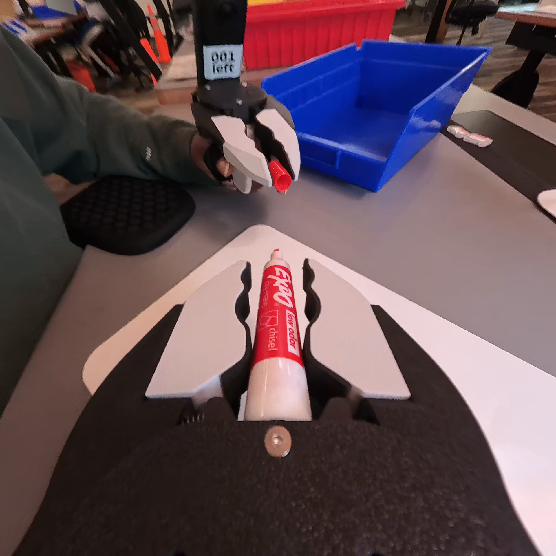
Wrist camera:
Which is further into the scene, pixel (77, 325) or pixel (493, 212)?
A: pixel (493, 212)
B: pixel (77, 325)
A: pixel (493, 212)
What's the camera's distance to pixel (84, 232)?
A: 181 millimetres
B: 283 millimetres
B: 283 millimetres
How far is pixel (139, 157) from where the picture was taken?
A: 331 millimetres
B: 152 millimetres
A: 331 millimetres
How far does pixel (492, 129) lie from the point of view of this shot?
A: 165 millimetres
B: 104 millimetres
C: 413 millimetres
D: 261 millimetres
C: 413 millimetres
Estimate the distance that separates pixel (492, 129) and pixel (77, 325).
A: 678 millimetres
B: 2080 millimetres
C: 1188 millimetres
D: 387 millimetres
A: 678 millimetres
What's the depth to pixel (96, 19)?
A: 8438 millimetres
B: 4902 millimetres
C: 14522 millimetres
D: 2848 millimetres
D: 2848 millimetres
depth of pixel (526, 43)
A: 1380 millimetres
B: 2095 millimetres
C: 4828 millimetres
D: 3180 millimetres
A: 1380 millimetres
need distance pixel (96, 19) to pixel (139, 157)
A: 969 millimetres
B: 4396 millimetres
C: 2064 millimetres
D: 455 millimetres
B: 4396 millimetres
